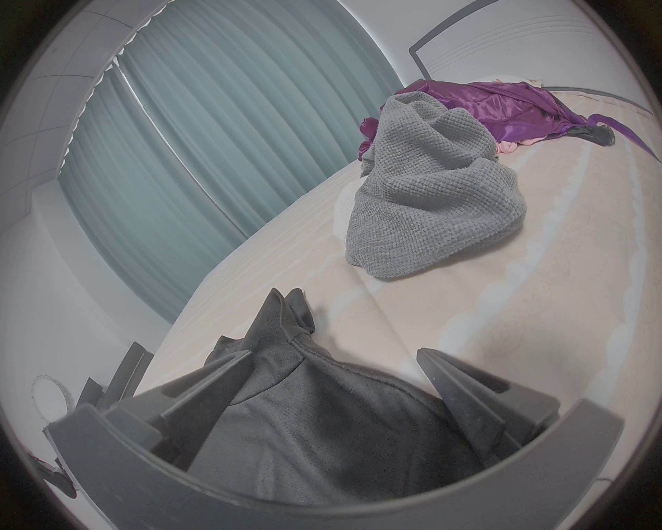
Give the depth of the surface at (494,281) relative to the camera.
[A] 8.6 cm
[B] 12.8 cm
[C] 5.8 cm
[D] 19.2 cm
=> [A]
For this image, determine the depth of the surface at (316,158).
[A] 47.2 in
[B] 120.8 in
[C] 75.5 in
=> [A]
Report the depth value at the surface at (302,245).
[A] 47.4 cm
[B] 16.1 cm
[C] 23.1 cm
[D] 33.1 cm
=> [D]
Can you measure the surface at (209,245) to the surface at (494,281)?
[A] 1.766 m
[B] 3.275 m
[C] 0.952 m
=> [A]
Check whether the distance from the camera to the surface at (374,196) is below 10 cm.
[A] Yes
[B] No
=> [B]
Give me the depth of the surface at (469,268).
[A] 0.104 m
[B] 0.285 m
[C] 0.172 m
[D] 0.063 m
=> [A]
